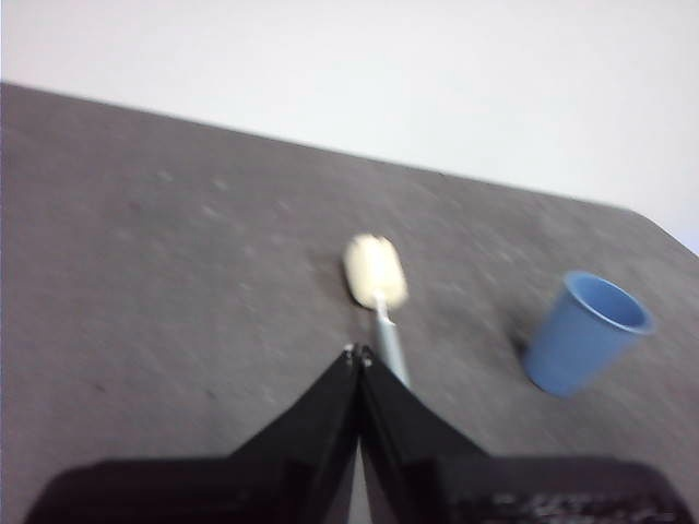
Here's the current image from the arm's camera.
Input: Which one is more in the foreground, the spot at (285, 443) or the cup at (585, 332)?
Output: The spot at (285, 443) is closer.
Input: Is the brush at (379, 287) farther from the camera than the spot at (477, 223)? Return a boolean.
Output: false
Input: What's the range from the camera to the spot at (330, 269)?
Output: It's 0.542 meters away.
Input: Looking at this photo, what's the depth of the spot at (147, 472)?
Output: 0.056 meters.
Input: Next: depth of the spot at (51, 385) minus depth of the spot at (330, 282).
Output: Around -0.198 meters, I think.
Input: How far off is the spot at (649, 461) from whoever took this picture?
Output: Looks like 0.464 meters.
